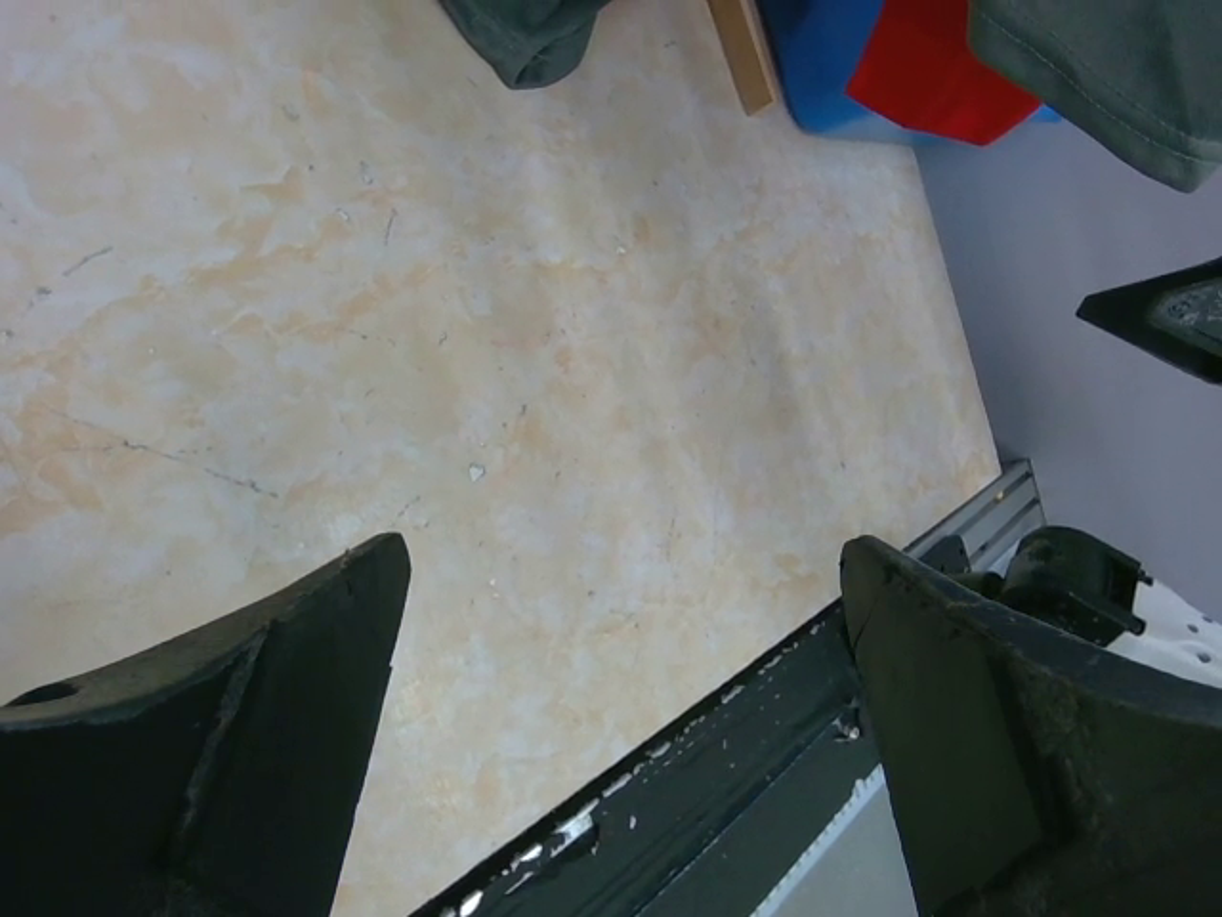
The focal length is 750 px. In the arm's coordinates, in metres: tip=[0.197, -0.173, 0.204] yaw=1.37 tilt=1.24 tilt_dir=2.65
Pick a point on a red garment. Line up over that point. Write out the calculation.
Red garment: pixel (919, 75)
Spot straight below the gripper: (316, 608)
Error right in the image ≈ 0.170 m
Error up in the image ≈ 0.222 m
Image right, in the arm's axes = (cos(yaw), sin(yaw)) = (cos(1.37), sin(1.37)) = (0.199, 0.980)
Image up, in the arm's axes = (-sin(yaw), cos(yaw)) = (-0.980, 0.199)
Move = error right · image right + error up · image up = 0.170 · (0.199, 0.980) + 0.222 · (-0.980, 0.199) = (-0.184, 0.211) m
Target = tip + move = (0.197, -0.173) + (-0.184, 0.211) = (0.013, 0.038) m
Distance to move = √((-0.184)² + 0.211²) = 0.280 m
Lined up already (within 0.02 m)? 0.280 ≥ 0.02, so no
